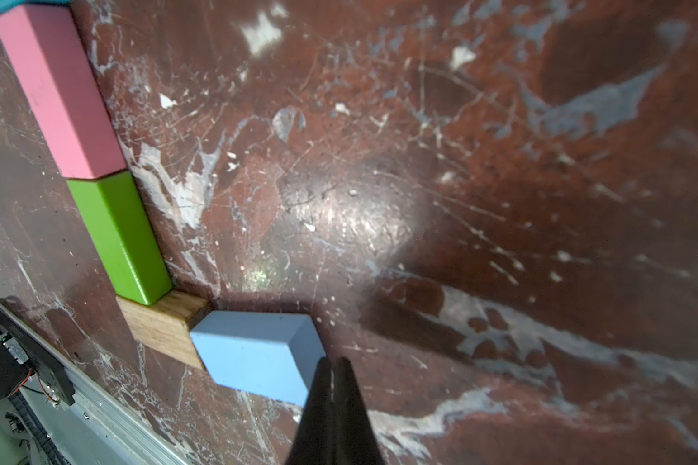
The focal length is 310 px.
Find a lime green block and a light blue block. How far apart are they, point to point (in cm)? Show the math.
Lime green block: pixel (107, 200), depth ≈ 13.1 cm
Light blue block: pixel (261, 350), depth ≈ 11.5 cm
Difference in the image plane ≈ 8.7 cm
Depth difference = 13.1 − 11.5 = 1.6 cm
Straight-line distance = √(difference in the image plane² + depth difference²) = √(8.7² + 1.6²) = 8.8 cm
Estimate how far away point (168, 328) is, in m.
0.15
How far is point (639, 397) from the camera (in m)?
0.07
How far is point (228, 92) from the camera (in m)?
0.10
